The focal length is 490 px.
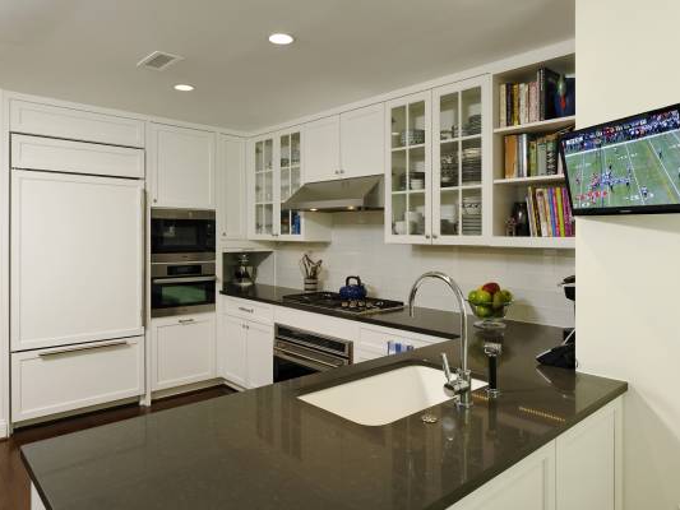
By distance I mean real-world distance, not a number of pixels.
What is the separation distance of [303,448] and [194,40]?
6.81 ft

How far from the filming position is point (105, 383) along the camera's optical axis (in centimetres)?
375

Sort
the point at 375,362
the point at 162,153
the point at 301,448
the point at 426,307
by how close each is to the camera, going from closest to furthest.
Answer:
the point at 301,448
the point at 375,362
the point at 426,307
the point at 162,153

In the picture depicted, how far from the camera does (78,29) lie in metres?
2.32

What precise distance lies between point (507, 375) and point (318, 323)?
1.77m

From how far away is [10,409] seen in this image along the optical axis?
3.38 metres

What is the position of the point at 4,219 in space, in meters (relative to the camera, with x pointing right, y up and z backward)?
(-2.20, 0.23, -3.28)

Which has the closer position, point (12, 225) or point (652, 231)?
point (652, 231)

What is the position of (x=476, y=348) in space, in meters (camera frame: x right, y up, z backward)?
(0.61, -0.42, -2.15)

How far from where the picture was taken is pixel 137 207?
149 inches

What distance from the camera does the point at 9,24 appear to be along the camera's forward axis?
2282mm

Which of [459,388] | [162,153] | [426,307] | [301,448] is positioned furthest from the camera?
[162,153]

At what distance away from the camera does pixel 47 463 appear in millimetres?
1064

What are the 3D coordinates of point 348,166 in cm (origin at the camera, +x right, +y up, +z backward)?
(6, 63, -345)

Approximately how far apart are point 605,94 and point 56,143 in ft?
11.2

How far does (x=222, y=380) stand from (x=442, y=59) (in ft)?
10.8

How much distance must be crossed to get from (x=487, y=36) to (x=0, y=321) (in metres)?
3.44

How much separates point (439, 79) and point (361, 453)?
239 centimetres

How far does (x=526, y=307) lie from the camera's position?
2.80 meters

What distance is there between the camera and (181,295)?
4116 millimetres

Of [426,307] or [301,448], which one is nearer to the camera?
[301,448]

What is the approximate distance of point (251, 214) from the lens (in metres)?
4.49

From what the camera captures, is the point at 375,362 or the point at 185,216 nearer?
the point at 375,362
